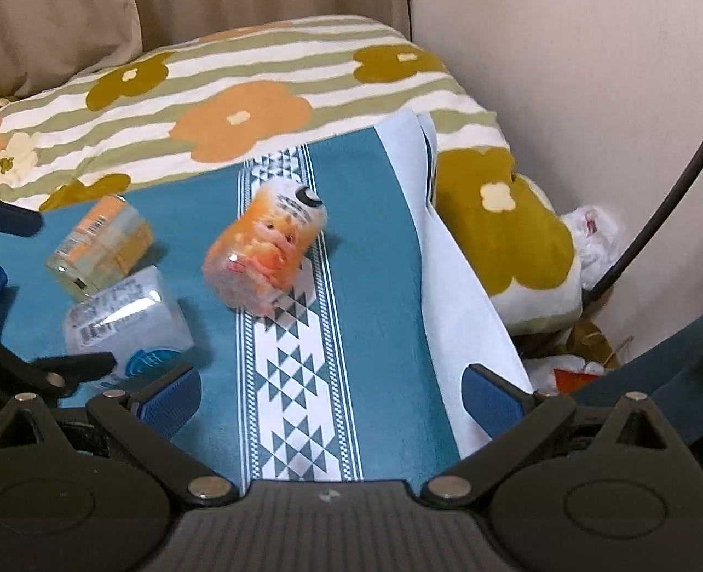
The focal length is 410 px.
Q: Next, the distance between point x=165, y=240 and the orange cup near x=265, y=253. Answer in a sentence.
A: The vector from point x=165, y=240 to the orange cup near x=265, y=253 has a length of 13.4 centimetres.
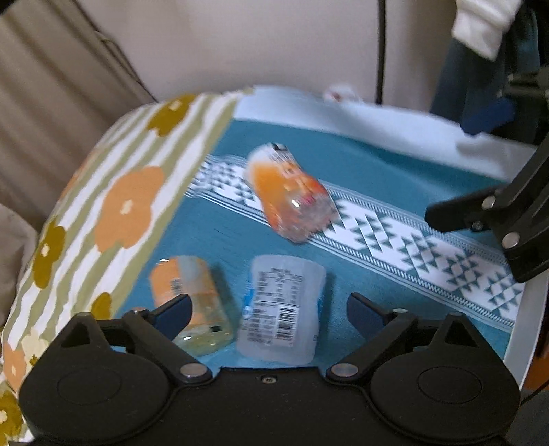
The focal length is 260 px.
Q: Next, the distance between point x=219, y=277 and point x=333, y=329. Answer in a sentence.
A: The vector from point x=219, y=277 to point x=333, y=329 has a length of 12.2 centimetres.
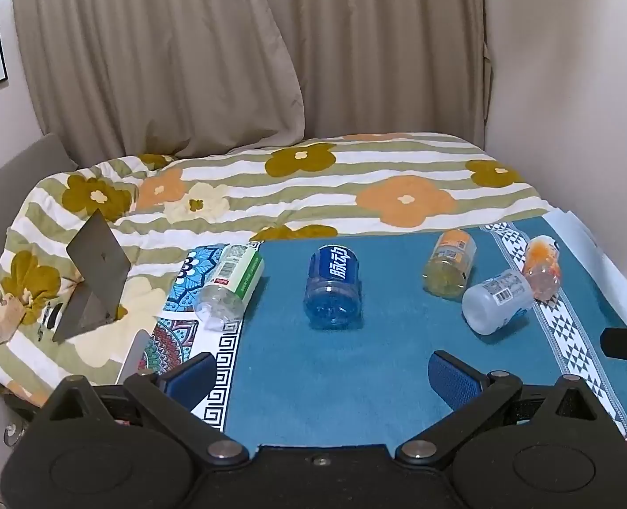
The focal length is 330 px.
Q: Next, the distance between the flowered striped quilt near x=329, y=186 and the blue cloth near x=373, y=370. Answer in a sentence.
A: The vector from the flowered striped quilt near x=329, y=186 to the blue cloth near x=373, y=370 has a length of 78.3 centimetres.
